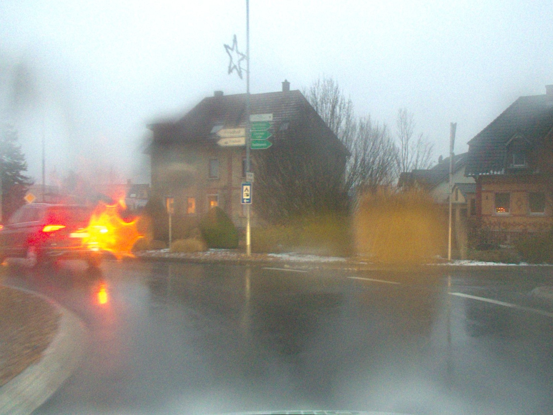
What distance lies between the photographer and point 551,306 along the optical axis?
867cm

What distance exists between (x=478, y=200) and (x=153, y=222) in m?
23.4

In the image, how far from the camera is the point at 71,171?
1511 inches

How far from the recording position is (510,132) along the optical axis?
126 ft

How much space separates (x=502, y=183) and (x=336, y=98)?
56.4ft

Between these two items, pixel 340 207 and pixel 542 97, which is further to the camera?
pixel 542 97

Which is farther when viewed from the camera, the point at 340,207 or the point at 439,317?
the point at 340,207

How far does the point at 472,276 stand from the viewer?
15227 millimetres

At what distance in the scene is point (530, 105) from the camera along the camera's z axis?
39442 mm

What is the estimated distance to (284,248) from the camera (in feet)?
67.7

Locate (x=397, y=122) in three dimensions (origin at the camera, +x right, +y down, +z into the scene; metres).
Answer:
(5.64, -3.75, 25.76)

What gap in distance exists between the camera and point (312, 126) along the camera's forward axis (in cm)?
2367

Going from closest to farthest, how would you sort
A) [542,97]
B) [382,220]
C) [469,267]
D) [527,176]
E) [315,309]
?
[315,309], [469,267], [382,220], [527,176], [542,97]

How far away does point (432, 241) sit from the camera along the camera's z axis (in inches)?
650

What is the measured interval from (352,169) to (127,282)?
972 centimetres

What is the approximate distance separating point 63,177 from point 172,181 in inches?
725

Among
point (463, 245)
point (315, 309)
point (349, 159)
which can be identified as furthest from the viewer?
point (349, 159)

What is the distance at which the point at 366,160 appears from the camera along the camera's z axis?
78.6ft

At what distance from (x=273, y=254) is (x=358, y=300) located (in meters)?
3.22

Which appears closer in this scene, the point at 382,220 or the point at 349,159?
the point at 382,220

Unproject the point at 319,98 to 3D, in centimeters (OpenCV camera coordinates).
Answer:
(195, -464, 2493)

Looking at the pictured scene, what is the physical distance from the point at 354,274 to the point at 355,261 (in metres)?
0.60

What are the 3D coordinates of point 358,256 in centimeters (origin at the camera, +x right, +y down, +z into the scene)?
(278, 157, 1878)
